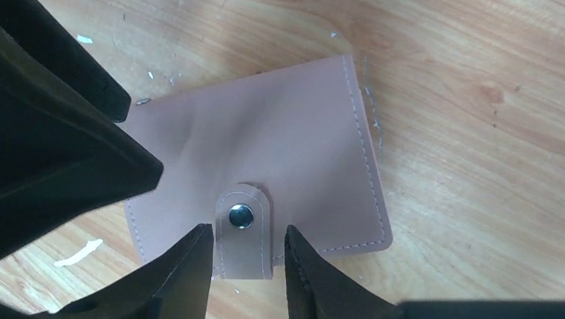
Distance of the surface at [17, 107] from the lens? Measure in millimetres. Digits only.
77
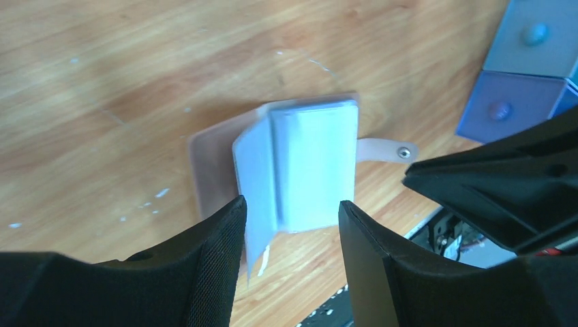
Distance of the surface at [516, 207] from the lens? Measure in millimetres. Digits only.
176
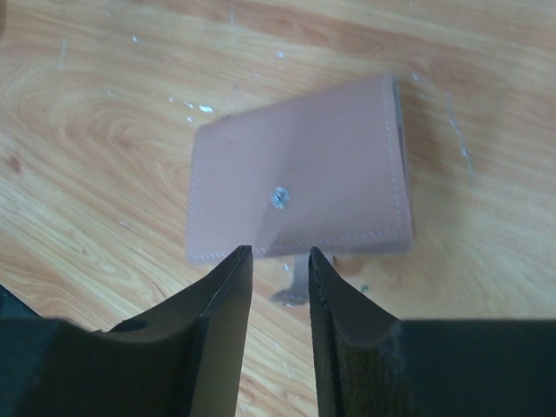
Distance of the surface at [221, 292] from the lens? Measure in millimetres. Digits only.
97
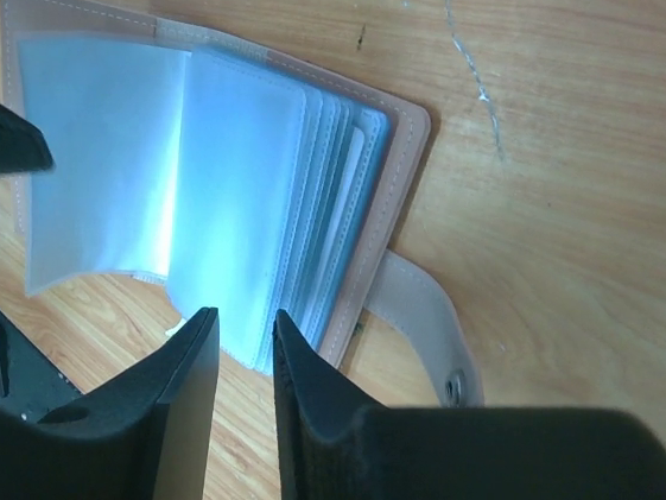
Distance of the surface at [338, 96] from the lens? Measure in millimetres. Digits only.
137
